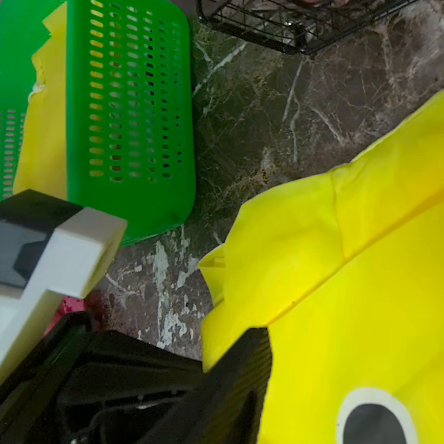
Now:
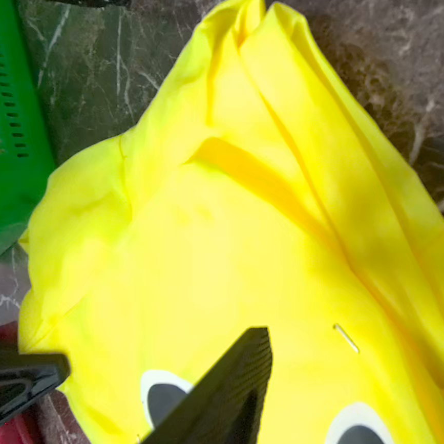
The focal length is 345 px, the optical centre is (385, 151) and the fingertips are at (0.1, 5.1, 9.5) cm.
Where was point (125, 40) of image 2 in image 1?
[303, 81]
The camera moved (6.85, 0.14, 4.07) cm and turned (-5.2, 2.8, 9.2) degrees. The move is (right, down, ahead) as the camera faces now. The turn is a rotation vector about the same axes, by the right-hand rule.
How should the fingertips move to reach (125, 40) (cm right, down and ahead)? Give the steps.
Same point in image 1: (303, 81)
Lens distortion: small
Corrected for the turn = (303, 81) rotated by (5.2, -2.8, -9.2) degrees = (270, 63)
Parallax in x = 270 − 125 = 145 px
Pixels from centre = 270 − 385 = -115 px
Depth = (focal length × move right − pixels from centre × move ahead) ÷ parallax = (345 × 6.85 − (-115) × 4.07) ÷ 145 = (2363.25 − (-468.05)) ÷ 145 = 2831.3 ÷ 145 = 19.5 cm
Right of the camera ≈ -14.7 cm
Down from the camera ≈ -5.9 cm
Offset = (right, down, depth) − fingertips = (-14.7, -5.9, 19.5) − (0.1, 5.1, 9.5) = (-14.8, -11.0, 10.0) cm
Between the fingers? no
